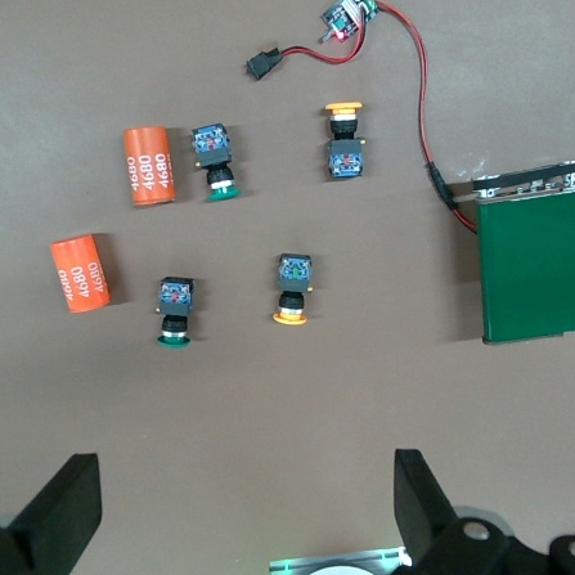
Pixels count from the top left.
Q: What width must the gripper clear to close on the orange cylinder at pixel (x=144, y=146)?
A: I'd put it at 1.8 inches.
Q: Could you estimate how far the orange cylinder at pixel (x=144, y=146) is from the camera?
A: Estimated at 20.4 inches.
Q: distance from camera to the black connector at pixel (x=259, y=66)?
A: Roughly 20.7 inches.
Q: how long is the orange cylinder at pixel (x=144, y=146) actually, not in the image
A: About 3.1 inches.
